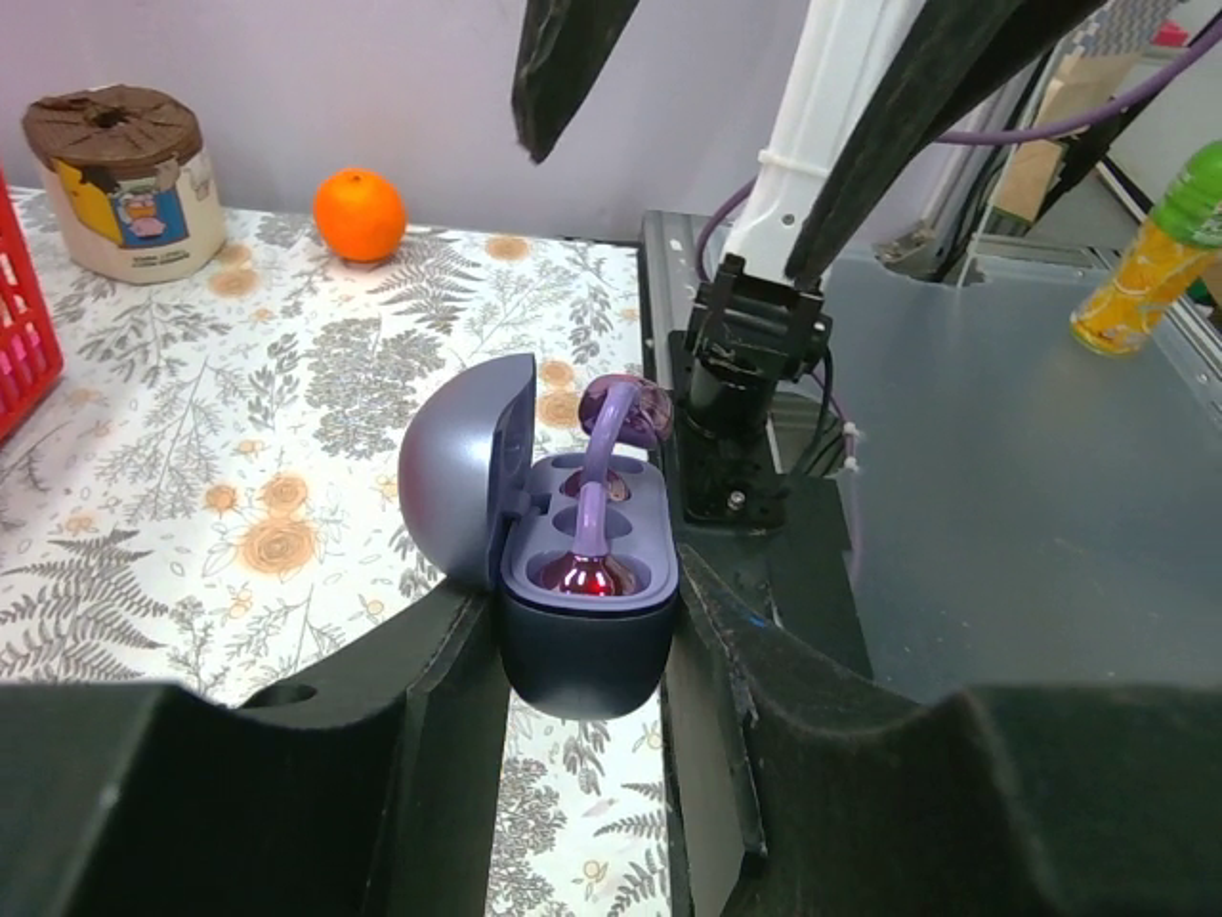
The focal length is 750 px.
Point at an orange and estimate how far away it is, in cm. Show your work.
Position in the image: (358, 205)
Edge pixels: (314, 214), (405, 214)
Apparent size = 405 - 314 = 91 px
Physical size ≈ 7.5 cm
Depth = focal length × physical size / apparent size = 750 × 7.5 / 91 = 61.8 cm
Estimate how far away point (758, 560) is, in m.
0.494
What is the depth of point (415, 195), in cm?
73.3
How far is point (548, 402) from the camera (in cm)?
57.0
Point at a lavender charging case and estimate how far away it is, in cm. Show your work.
Position in the image: (489, 516)
Edge pixels: (450, 380), (658, 684)
Apparent size = √((658 - 450)² + (684 - 380)²) = 368 px
Physical size ≈ 5.5 cm
Depth = focal length × physical size / apparent size = 750 × 5.5 / 368 = 11.2 cm
